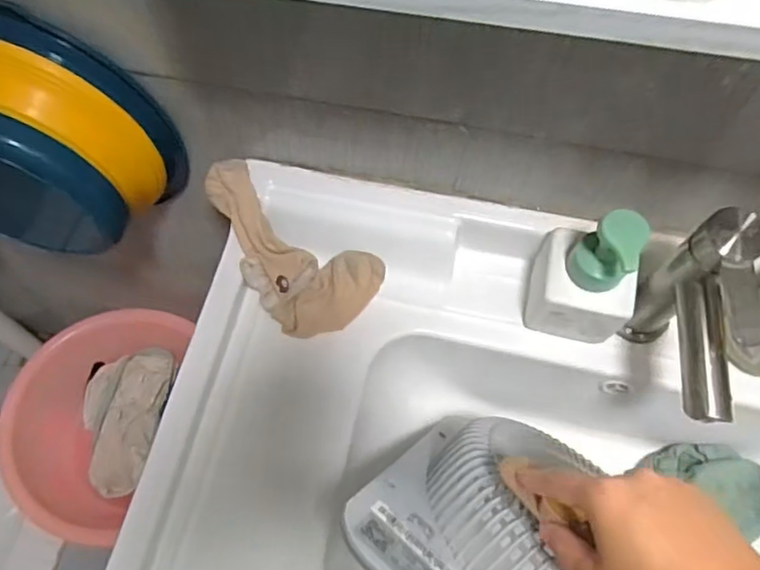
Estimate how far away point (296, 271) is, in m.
0.578
